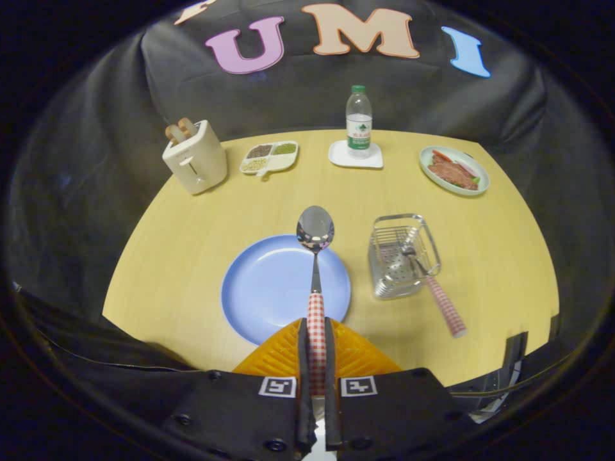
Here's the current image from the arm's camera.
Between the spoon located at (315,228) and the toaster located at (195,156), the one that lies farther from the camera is the toaster.
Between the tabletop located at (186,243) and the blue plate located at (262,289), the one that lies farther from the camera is the tabletop.
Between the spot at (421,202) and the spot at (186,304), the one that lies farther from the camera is the spot at (421,202).
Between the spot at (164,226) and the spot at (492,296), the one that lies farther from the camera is the spot at (164,226).
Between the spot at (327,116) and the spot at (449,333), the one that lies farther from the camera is the spot at (327,116).
